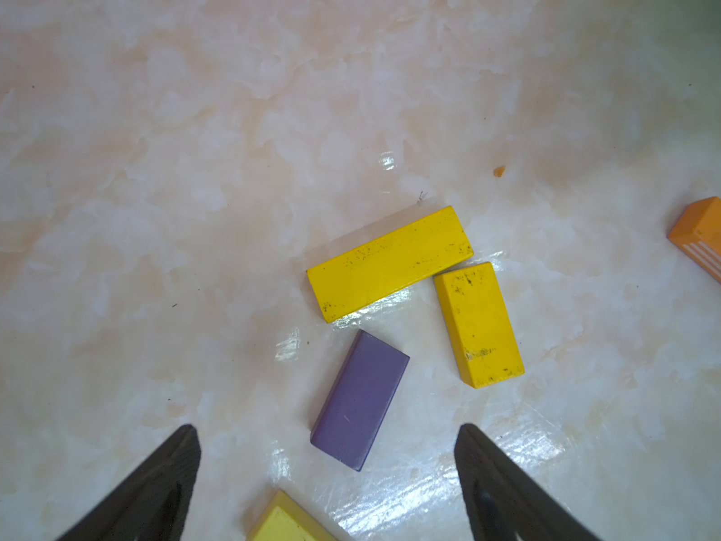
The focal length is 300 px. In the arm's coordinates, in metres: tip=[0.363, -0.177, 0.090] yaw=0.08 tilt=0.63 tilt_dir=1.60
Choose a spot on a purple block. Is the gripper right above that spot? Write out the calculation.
Purple block: at (358, 399)
Spot straight below the gripper: (326, 385)
Offset right in the image ≈ 0.017 m
Offset up in the image ≈ -0.004 m
Image right, in the arm's axes = (cos(yaw), sin(yaw)) = (cos(0.08), sin(0.08)) = (0.997, 0.080)
Image up, in the arm's axes = (-sin(yaw), cos(yaw)) = (-0.080, 0.997)
Move = offset right × image right + offset up × image up = 0.017 × (0.997, 0.080) + (-0.004) × (-0.080, 0.997) = (0.017, -0.003) m
New position = tip + move = (0.363, -0.177) + (0.017, -0.003) = (0.380, -0.180) m
Length of the move = √(0.017² + (-0.003)²) = 0.017 m
Lined up (within 0.02 m)? 0.017 < 0.02, so yes
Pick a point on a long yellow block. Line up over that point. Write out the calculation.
Long yellow block: at (390, 263)
Spot straight below the gripper: (326, 385)
Offset right in the image ≈ 0.034 m
Offset up in the image ≈ 0.062 m
Image right, in the arm's axes = (cos(yaw), sin(yaw)) = (cos(0.08), sin(0.08)) = (0.997, 0.080)
Image up, in the arm's axes = (-sin(yaw), cos(yaw)) = (-0.080, 0.997)
Move = offset right × image right + offset up × image up = 0.034 × (0.997, 0.080) + 0.062 × (-0.080, 0.997) = (0.029, 0.065) m
New position = tip + move = (0.363, -0.177) + (0.029, 0.065) = (0.392, -0.112) m
Length of the move = √(0.029² + 0.065²) = 0.071 m
Lined up already (within 0.02 m)? 0.071 ≥ 0.02, so no
